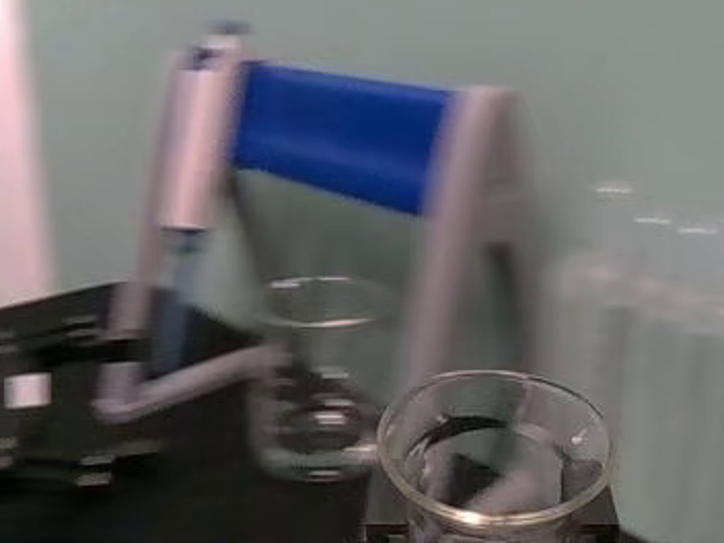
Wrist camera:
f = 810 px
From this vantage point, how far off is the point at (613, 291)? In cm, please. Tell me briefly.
In camera coordinates, the point at (613, 291) has a depth of 39.2 cm.
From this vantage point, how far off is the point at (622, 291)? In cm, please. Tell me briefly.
In camera coordinates, the point at (622, 291) has a depth of 39.0 cm.
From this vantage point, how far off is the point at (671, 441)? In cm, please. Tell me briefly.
In camera coordinates, the point at (671, 441) has a depth of 45.0 cm.
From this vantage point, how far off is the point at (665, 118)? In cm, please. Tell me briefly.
In camera coordinates, the point at (665, 118) has a depth of 41.4 cm.
